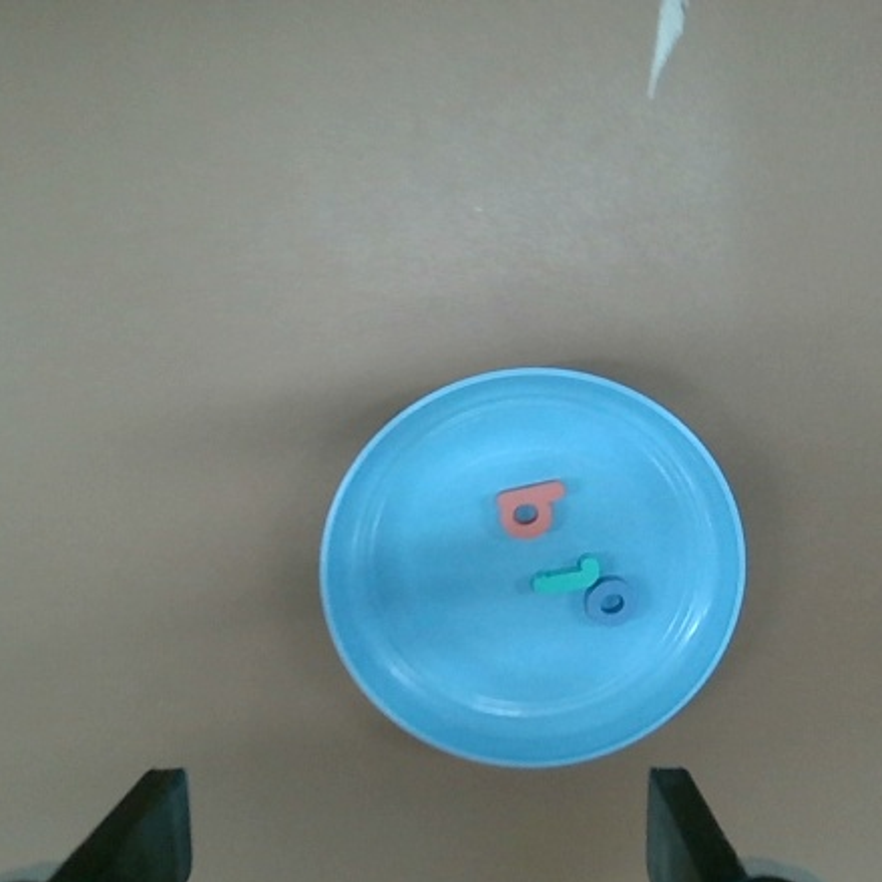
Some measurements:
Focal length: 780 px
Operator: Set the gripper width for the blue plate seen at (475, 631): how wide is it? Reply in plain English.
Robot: The width of the blue plate seen at (475, 631) is 19.4 cm.
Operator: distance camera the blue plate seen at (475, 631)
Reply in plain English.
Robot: The z-distance from the camera to the blue plate seen at (475, 631) is 38.6 cm.
